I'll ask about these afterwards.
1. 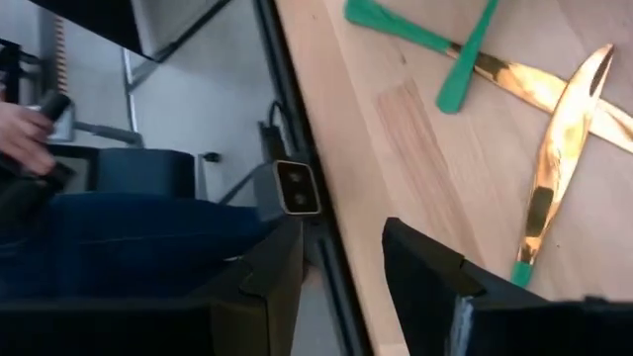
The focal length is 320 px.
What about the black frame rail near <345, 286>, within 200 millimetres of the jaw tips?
Yes

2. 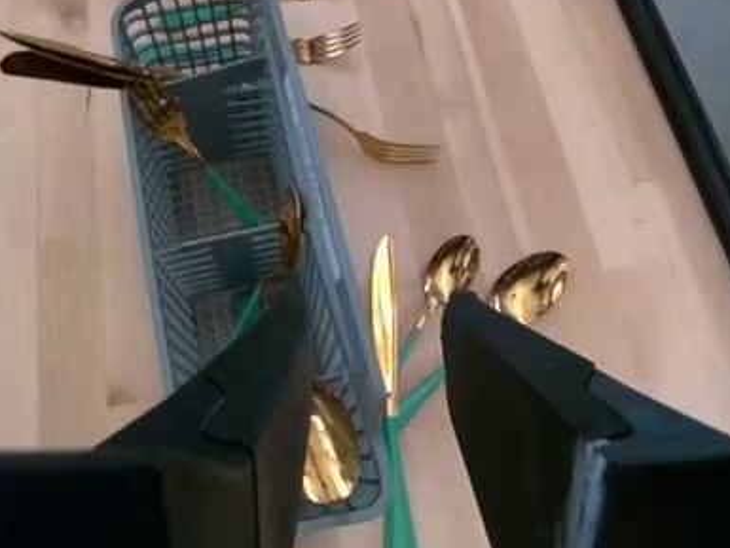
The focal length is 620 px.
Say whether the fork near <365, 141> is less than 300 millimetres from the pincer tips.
No

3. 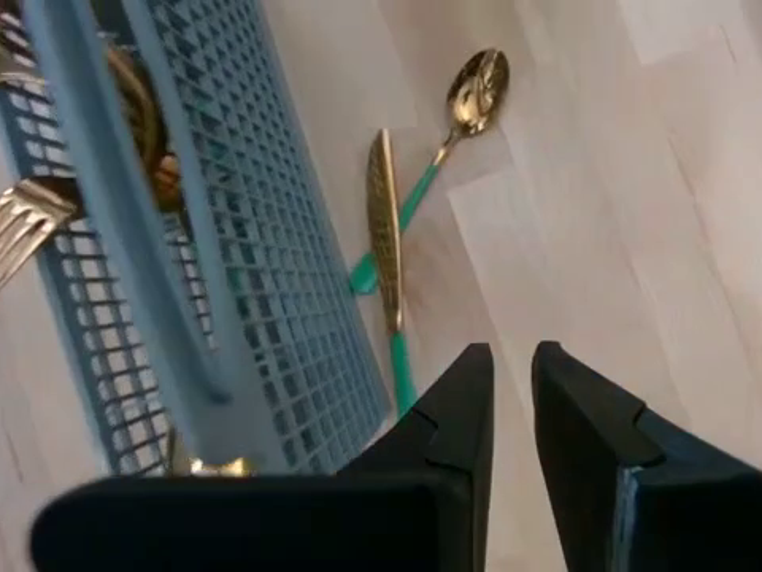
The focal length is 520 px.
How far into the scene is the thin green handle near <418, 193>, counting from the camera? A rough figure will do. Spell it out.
Three hundred thirty-five millimetres

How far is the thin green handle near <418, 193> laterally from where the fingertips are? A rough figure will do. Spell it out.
Thirty-seven millimetres left

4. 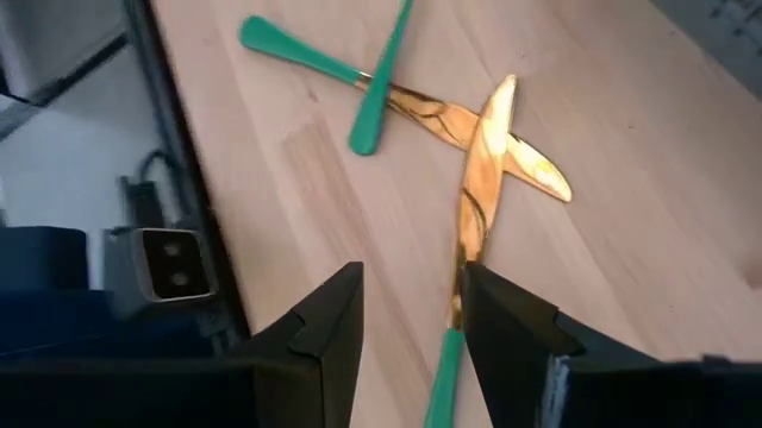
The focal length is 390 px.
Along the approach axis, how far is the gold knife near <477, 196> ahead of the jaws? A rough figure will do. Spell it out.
Ninety-three millimetres

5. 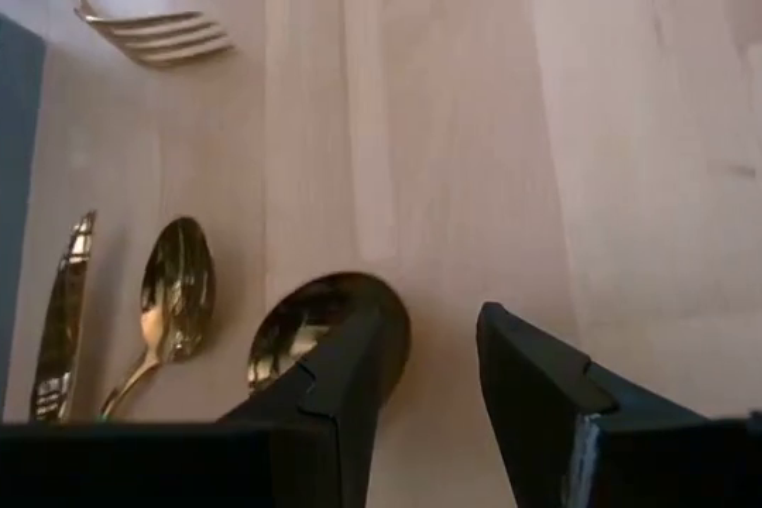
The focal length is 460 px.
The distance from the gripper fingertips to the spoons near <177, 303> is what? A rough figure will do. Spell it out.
Eighty-four millimetres

